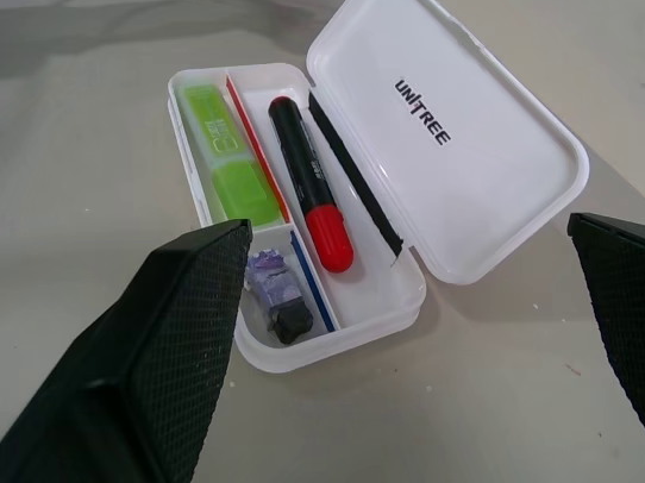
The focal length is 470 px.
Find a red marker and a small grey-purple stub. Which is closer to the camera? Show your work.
Red marker: at (312, 189), depth ≈ 26.1 cm
Small grey-purple stub: at (275, 299), depth ≈ 21.4 cm
Comparison: 21.4 < 26.1
Answer: small grey-purple stub
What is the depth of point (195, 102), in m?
0.288
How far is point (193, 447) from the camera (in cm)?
7.0
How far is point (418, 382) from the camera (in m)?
0.214
